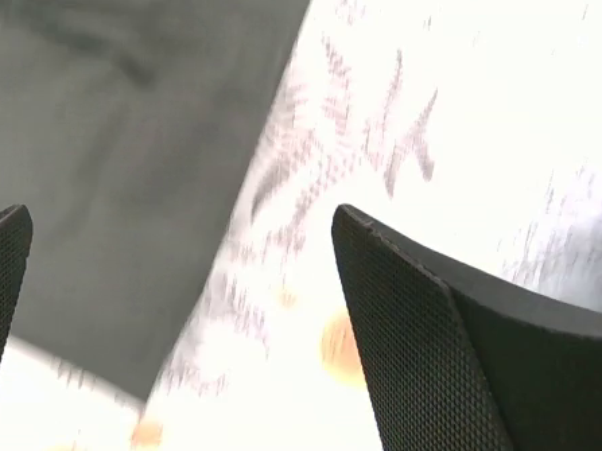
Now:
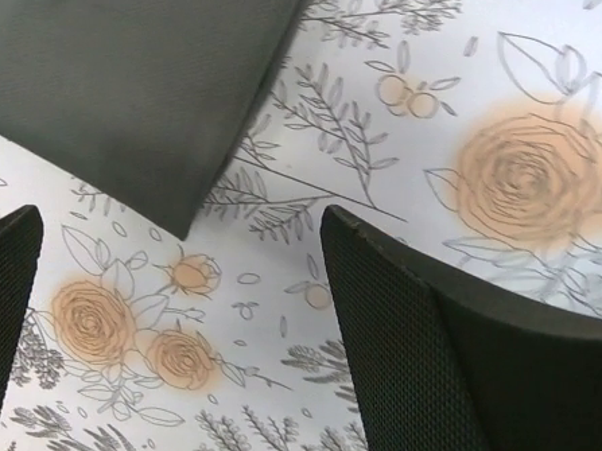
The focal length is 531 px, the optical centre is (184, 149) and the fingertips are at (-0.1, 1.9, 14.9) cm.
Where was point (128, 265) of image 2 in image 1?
[98, 427]
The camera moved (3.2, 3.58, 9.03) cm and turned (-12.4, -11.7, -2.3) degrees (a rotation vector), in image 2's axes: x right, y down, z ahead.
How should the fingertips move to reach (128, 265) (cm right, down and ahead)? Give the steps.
In image 1: (98, 427)
Lens distortion: small
With the camera's turn undone = (98, 427) rotated by (12.4, 11.7, 2.3) degrees = (202, 290)
Disparity in x = 202 - 128 = 74 px
Pixels from centre = 202 - 184 = 18 px
Depth = (focal length * move right - pixels from centre * move ahead) / disparity = (531 * 3.2 - 18 * 9.03) / 74 = (1699.2 - 162.54) / 74 = 1536.66 / 74 = 20.8 cm
Right of the camera = (x - centre x) * depth / focal length = (128 - 184) * 20.8 / 531 = -2.2 cm
Down from the camera = (y - centre y) * depth / focal length = (265 - 149) * 20.8 / 531 = 4.5 cm
Offset = (right, down, depth) - fingertips = (-2.2, 4.5, 20.8) - (-0.1, 1.9, 14.9) = (-2.1, 2.6, 5.9) cm
Between the fingers? no
